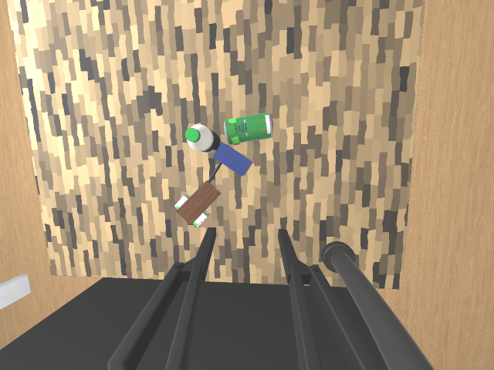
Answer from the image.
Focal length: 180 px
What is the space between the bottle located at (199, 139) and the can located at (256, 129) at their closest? About 0.025 metres.
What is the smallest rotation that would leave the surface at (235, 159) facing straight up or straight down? About 0°.
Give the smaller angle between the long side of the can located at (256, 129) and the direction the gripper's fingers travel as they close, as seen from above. About 9°.
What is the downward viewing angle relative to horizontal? About 81°.
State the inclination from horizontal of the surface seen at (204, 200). About 19°.
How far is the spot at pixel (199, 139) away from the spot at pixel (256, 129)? About 0.145 metres.
